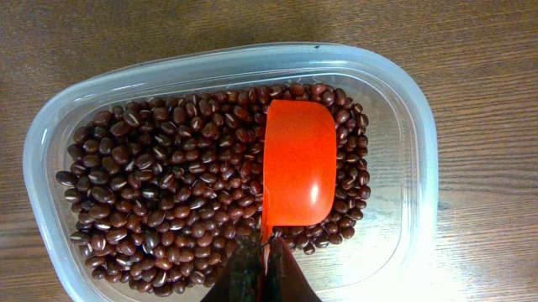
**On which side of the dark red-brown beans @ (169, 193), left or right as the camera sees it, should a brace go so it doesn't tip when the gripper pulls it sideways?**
Right.

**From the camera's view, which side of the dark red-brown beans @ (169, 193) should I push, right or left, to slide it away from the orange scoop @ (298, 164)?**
Right.

